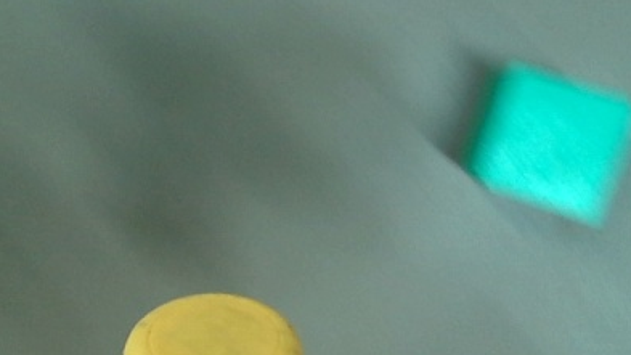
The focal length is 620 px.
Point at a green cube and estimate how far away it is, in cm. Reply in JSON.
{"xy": [554, 138], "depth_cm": 24.3}
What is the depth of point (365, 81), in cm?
30.3
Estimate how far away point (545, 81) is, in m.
0.243
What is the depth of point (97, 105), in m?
0.330
